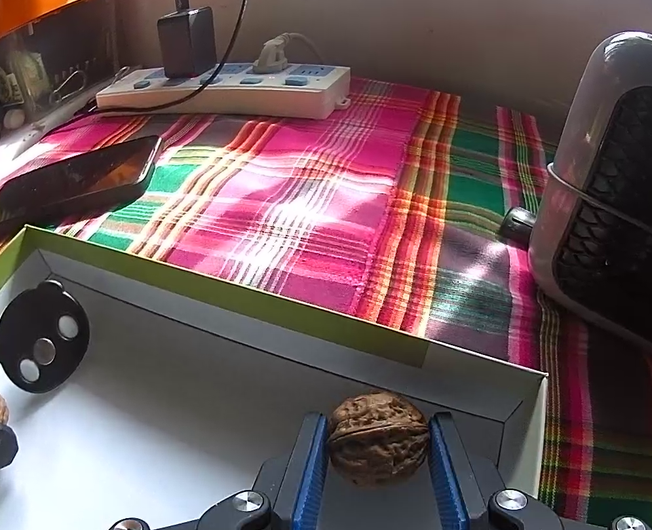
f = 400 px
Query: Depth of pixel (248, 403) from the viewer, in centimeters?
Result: 13.7
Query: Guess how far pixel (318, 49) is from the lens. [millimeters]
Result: 429
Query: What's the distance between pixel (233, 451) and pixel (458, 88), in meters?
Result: 0.412
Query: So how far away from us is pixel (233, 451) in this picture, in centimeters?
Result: 12.5
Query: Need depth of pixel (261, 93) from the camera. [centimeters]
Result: 30.6
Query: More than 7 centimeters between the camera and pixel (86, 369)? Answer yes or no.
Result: Yes
